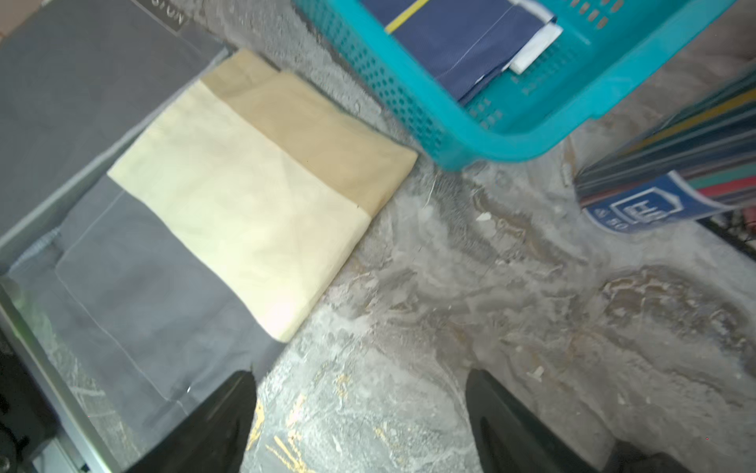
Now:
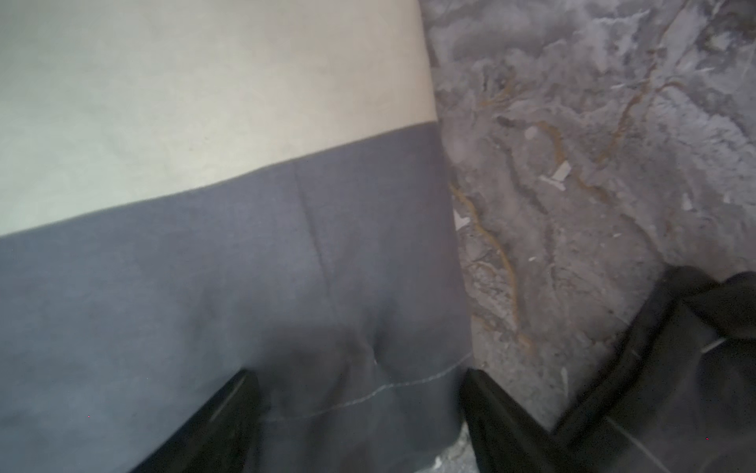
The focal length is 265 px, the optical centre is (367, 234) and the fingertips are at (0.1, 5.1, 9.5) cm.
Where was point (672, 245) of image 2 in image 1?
[617, 426]
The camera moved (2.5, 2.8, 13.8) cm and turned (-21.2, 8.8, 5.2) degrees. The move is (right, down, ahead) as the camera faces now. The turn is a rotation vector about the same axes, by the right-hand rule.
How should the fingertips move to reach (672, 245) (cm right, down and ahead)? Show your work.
Same point in image 1: (617, 426)
Lens distortion: small
Corrected for the turn = (617, 426) rotated by (21.2, -8.8, -5.2) degrees = (530, 276)
Disparity in x = 530 - 672 = -142 px
Pixels from centre = 530 - 367 = 163 px
Depth = (focal length * move right - pixels from centre * move ahead) / disparity = (265 * 2.5 - 163 * 13.8) / (-142) = (662.5 - 2249.4) / (-142) = -1586.9 / (-142) = 11.2 cm
Right of the camera = (x - centre x) * depth / focal length = (672 - 367) * 11.2 / 265 = 12.9 cm
Down from the camera = (y - centre y) * depth / focal length = (245 - 234) * 11.2 / 265 = 0.5 cm
From the fingertips = (right, down, depth) - fingertips = (12.9, 0.5, 11.2) - (0.1, 5.1, 9.5) = (12.8, -4.6, 1.7) cm
Is that point where the fingertips would close? no
